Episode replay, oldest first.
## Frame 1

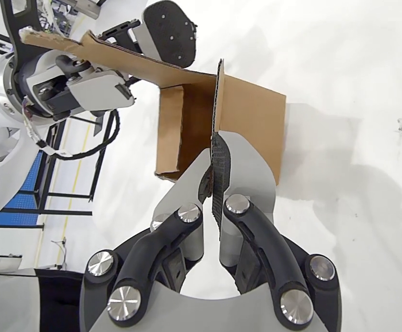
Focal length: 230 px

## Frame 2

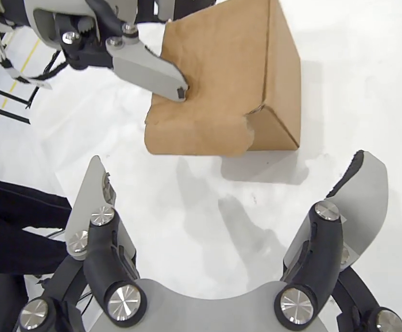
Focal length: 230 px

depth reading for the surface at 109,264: 0.076 m
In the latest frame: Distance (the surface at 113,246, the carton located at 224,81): 0.092 m
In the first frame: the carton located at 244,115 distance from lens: 0.169 m
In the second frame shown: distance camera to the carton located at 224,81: 0.123 m
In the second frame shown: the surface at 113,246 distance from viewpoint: 0.083 m
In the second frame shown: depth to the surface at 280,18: 0.127 m
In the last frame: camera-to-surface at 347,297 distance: 0.075 m
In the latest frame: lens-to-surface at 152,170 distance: 0.253 m
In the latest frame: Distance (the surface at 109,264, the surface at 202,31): 0.134 m
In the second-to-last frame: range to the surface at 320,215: 0.181 m
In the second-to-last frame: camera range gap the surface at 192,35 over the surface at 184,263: 0.114 m
